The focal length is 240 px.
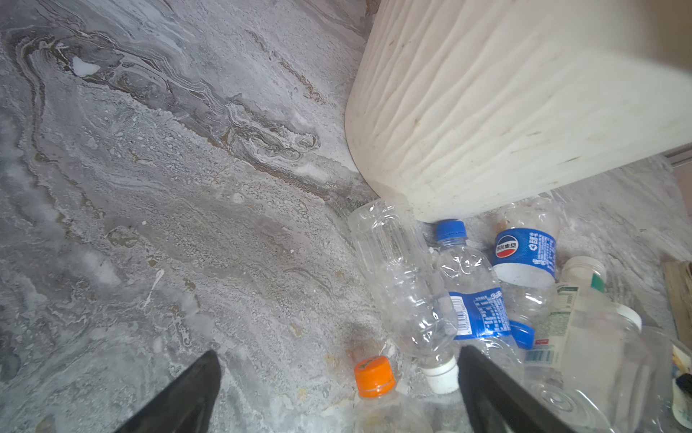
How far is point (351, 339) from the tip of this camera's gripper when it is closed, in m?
0.146

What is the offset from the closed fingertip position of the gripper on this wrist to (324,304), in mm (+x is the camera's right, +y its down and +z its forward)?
(-13, 21, 138)

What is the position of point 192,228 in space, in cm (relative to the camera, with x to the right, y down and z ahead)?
(-13.0, 0.4, 21.5)

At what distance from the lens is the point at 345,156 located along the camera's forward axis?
0.286 m

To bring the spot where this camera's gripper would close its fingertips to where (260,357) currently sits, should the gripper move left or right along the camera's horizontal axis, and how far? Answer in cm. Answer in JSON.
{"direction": "left", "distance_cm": 6.5}

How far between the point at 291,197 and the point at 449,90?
16.4cm

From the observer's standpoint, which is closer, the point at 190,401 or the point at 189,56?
the point at 190,401

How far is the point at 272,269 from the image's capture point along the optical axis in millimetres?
226

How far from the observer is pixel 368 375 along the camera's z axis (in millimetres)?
187

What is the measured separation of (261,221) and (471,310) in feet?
0.712

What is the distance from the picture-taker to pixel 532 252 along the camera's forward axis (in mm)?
257

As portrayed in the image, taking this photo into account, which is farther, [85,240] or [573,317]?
[573,317]

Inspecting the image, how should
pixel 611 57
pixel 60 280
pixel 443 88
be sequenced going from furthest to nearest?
pixel 60 280
pixel 443 88
pixel 611 57

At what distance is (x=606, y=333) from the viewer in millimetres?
240

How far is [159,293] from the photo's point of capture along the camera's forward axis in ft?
0.640

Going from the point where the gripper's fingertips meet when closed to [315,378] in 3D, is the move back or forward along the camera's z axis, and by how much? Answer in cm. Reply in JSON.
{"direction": "forward", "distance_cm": 11.8}

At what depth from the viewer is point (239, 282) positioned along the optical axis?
0.215 metres

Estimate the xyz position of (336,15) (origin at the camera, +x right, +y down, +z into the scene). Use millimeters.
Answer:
(-4, -278, 347)

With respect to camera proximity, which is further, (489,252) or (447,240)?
(489,252)

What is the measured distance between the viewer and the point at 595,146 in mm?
136

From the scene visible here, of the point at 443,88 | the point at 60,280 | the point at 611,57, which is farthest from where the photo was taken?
the point at 60,280

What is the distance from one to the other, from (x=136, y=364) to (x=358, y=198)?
23.2 cm

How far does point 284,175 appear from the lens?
25.5 centimetres

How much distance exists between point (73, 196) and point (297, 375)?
0.753 feet

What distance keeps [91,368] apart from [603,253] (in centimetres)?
63.4

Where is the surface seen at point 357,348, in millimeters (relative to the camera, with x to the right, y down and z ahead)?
(18, 110, 230)

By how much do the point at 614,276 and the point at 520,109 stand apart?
429 mm
